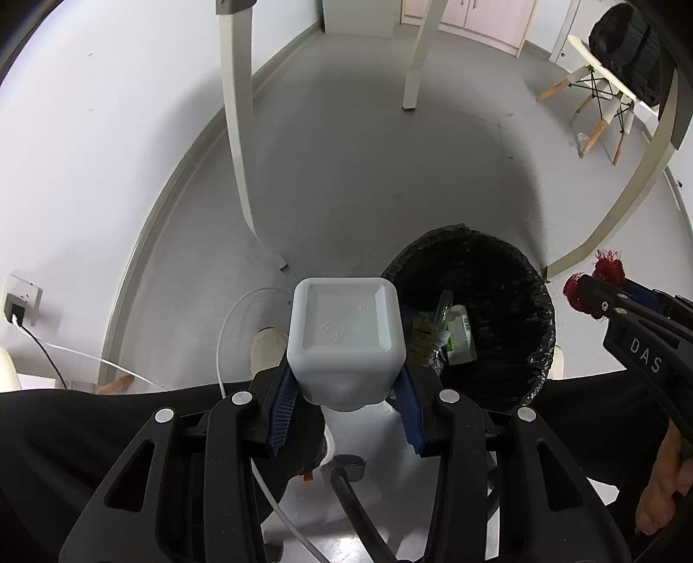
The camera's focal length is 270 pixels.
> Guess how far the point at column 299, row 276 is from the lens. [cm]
~58.2 centimeters.
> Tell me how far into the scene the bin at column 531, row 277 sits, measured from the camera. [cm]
~29.5 centimeters.
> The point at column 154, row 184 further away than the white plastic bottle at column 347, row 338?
Yes.
